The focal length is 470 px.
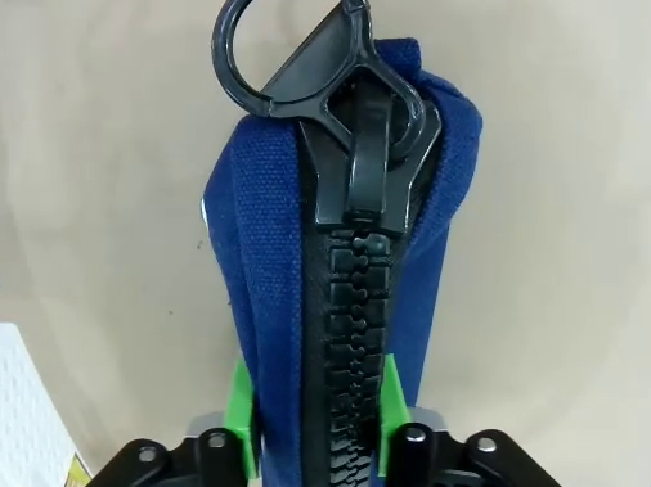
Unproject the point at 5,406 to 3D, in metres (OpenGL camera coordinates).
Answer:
(-0.161, -0.082, -0.186)

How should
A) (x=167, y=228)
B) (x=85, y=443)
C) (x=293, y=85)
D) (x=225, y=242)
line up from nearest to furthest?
(x=293, y=85) < (x=225, y=242) < (x=167, y=228) < (x=85, y=443)

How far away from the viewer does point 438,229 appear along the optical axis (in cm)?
11.3

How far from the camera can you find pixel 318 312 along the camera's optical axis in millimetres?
108

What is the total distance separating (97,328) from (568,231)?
24.2 centimetres

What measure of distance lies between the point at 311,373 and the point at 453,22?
14.1 centimetres

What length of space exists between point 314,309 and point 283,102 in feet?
0.16

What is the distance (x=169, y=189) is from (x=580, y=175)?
18.6 cm

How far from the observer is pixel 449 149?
10.4 centimetres

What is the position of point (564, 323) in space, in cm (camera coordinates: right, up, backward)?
(13.1, -4.3, -23.2)

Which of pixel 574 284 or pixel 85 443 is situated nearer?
pixel 574 284

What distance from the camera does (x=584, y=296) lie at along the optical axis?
22.4cm

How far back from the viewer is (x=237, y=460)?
0.09 m

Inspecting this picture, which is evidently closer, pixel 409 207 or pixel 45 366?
pixel 409 207

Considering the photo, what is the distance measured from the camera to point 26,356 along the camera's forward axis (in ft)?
0.72

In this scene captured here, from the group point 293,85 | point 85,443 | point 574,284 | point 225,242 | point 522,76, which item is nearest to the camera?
point 293,85

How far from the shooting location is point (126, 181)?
187 millimetres

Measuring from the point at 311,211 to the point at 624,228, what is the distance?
0.19 m

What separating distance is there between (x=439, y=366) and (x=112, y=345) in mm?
174

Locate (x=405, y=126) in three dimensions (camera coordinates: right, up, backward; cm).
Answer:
(1.8, 2.6, -9.9)

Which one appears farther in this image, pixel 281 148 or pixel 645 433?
pixel 645 433

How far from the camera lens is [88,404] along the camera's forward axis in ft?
0.79

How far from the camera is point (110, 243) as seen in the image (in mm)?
199
